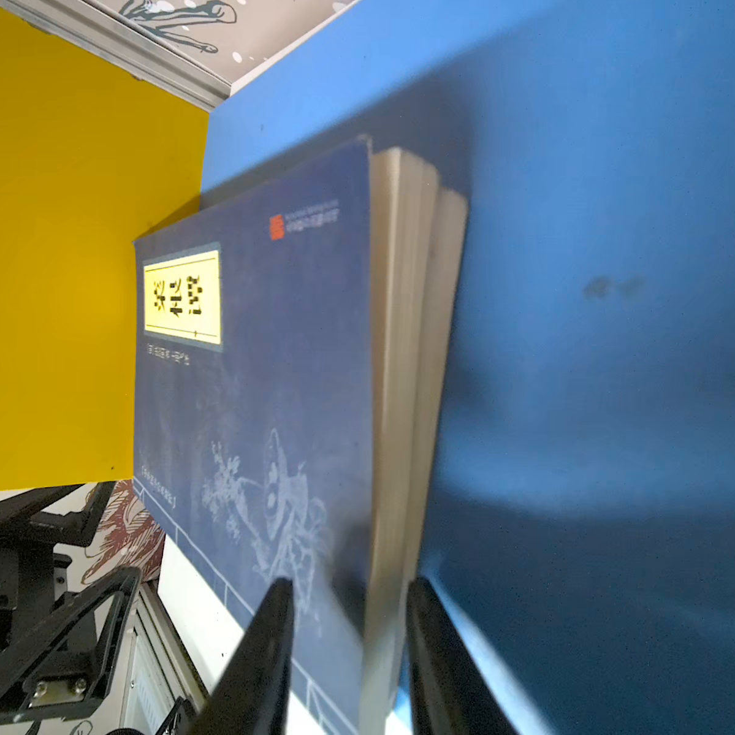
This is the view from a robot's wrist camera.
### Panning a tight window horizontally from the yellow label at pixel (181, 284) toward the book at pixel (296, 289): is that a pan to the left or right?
Right.

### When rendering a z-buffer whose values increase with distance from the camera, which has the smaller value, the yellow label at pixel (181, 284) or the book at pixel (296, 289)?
The book.

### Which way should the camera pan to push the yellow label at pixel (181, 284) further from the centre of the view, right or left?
Right.

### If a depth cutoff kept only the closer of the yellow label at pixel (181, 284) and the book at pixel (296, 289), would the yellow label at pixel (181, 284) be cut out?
Yes.

